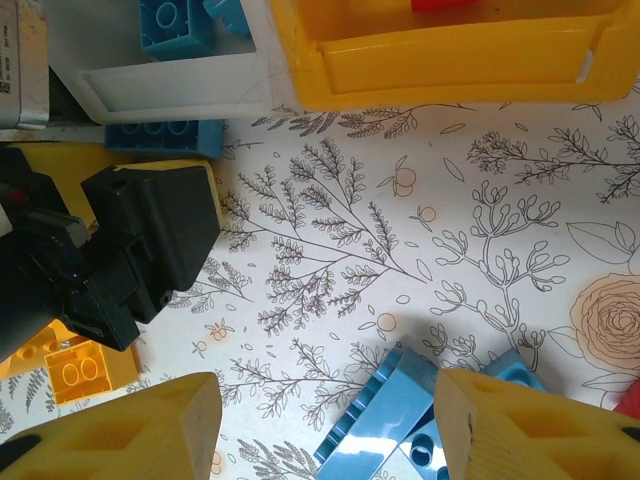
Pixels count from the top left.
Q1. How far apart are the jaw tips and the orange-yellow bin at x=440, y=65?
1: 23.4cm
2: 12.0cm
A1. 2

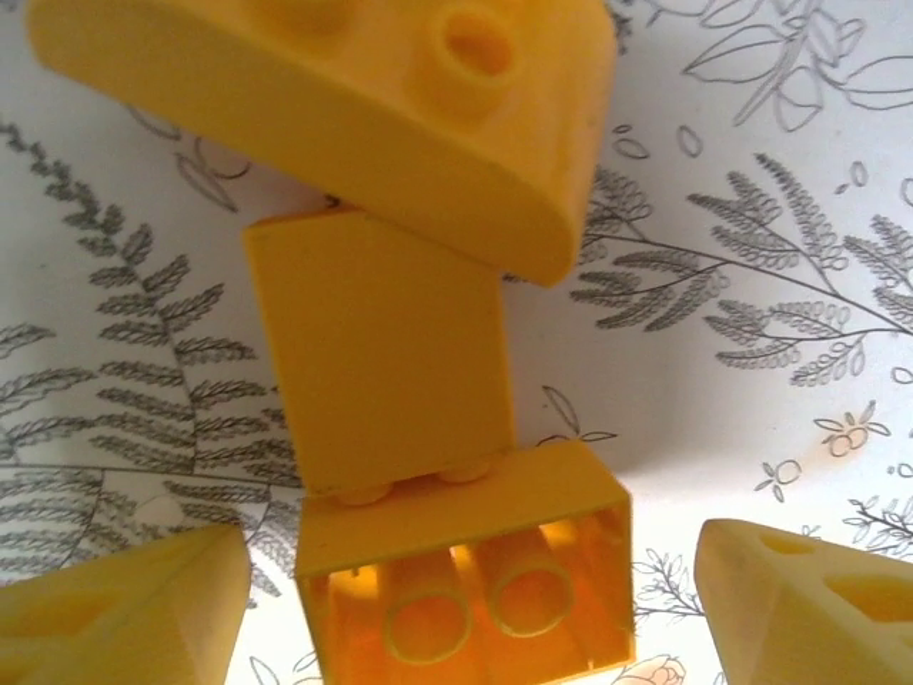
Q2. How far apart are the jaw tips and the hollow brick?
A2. 0.8cm

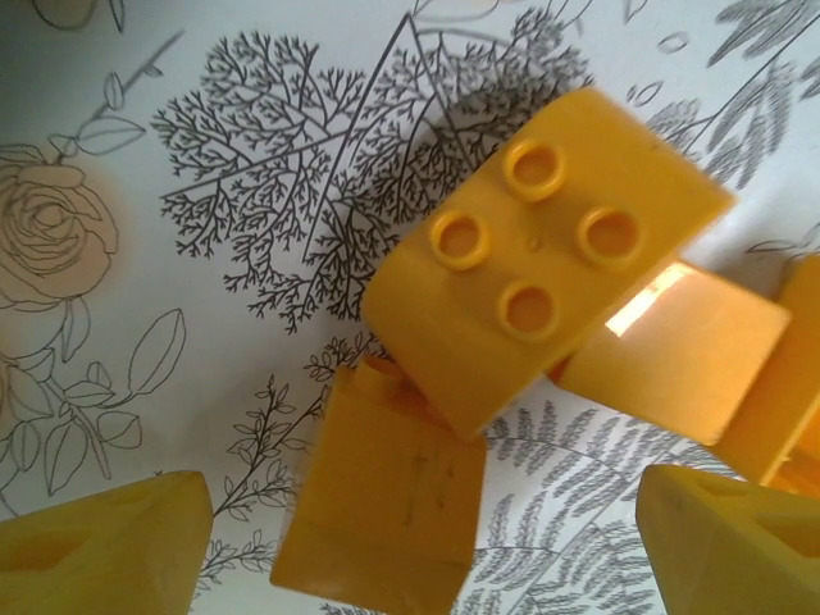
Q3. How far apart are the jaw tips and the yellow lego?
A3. 0.9cm

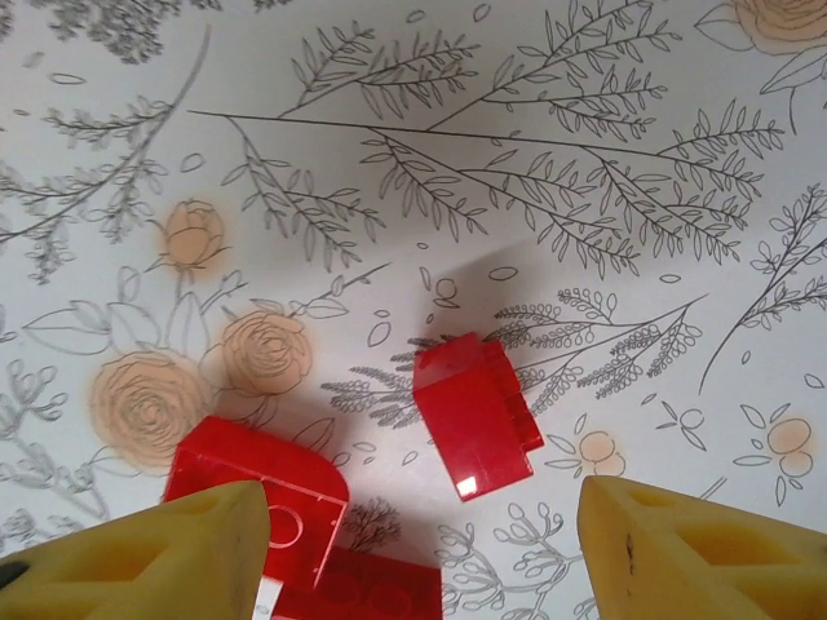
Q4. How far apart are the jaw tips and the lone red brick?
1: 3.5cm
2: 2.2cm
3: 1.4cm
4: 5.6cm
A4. 1

